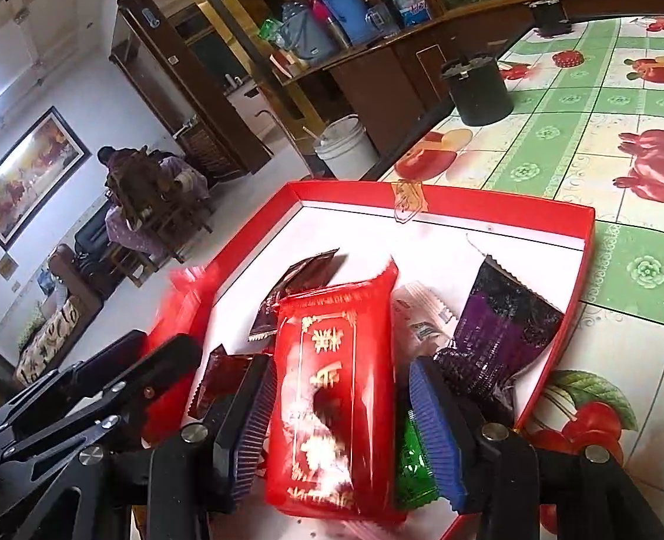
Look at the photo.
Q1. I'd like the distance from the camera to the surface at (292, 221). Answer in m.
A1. ~0.333 meters.

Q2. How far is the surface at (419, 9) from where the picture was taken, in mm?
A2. ~1141 millimeters.

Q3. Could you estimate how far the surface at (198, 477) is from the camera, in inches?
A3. ~2.6 inches.

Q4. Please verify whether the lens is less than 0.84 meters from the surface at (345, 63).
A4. Nope.

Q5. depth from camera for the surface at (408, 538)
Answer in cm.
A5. ~11.0 centimeters.

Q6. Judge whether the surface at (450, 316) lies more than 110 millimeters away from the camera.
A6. Yep.

